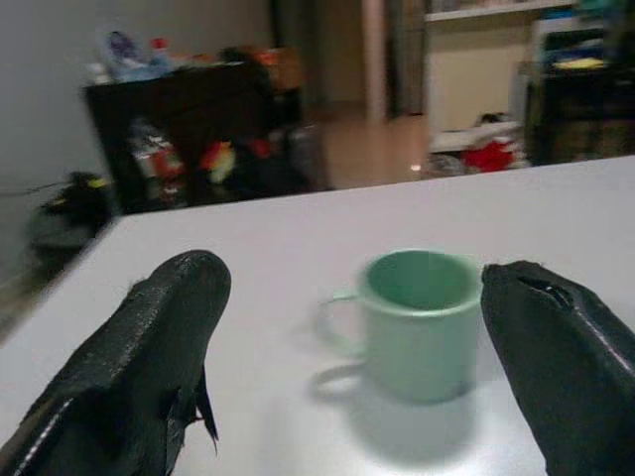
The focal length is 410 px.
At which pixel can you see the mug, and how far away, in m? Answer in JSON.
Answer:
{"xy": [417, 321], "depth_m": 0.267}

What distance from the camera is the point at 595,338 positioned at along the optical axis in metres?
0.07

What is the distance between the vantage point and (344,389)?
0.940 feet

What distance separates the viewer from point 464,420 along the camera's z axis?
25.6 cm

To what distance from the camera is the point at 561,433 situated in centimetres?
7.2

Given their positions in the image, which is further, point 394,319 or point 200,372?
point 394,319

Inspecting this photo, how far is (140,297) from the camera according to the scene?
0.235ft

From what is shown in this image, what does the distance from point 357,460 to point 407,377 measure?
63 mm

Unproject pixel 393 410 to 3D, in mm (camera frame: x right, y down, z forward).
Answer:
(48, 111, 268)

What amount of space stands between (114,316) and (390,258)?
0.852 ft

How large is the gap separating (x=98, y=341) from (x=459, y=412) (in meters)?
0.25

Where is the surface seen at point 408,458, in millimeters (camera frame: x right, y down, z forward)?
(51, 128, 239)

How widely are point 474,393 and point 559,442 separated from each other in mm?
217

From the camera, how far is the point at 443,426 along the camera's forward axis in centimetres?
25.4

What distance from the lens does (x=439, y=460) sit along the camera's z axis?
0.24 meters

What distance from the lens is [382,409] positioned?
0.886 ft

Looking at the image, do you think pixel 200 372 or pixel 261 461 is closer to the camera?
pixel 200 372
